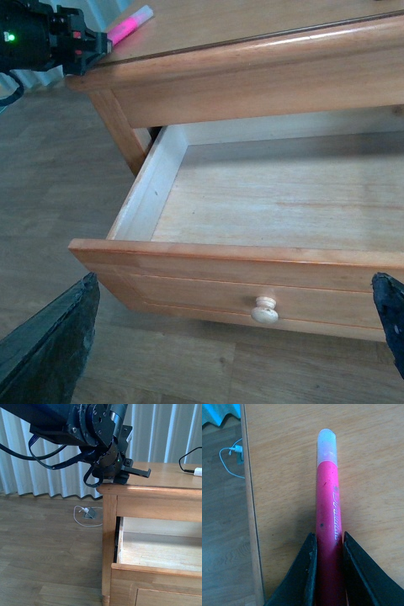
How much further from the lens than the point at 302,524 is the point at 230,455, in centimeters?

Around 86.5 cm deeper.

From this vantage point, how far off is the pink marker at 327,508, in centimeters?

The pink marker at 327,508 sits about 10.0 cm away.

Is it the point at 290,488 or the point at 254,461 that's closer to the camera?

It's the point at 290,488.

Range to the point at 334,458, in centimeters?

Roughly 11.7 cm from the viewpoint.

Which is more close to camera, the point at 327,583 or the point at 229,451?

The point at 327,583, I think.

